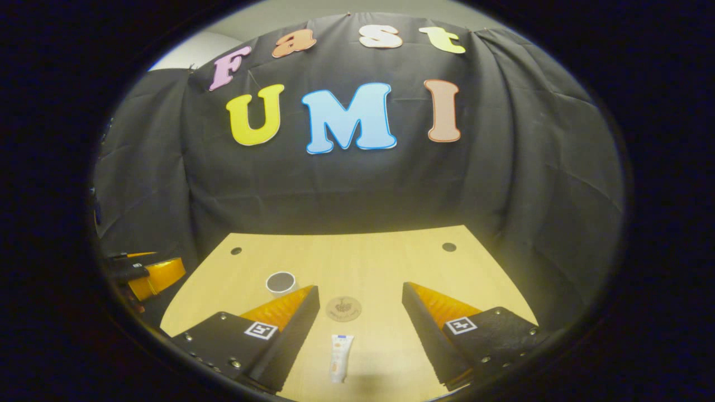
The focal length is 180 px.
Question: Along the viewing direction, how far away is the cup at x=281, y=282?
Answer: 37 centimeters

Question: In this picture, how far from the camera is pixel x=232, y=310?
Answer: 36 centimeters

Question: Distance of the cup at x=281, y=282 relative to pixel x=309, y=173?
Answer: 39 centimeters

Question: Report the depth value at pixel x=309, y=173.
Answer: 58 centimeters

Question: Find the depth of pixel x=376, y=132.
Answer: 47 centimeters

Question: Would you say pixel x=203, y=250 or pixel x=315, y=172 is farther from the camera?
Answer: pixel x=203, y=250

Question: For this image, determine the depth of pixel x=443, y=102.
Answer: 40 centimeters

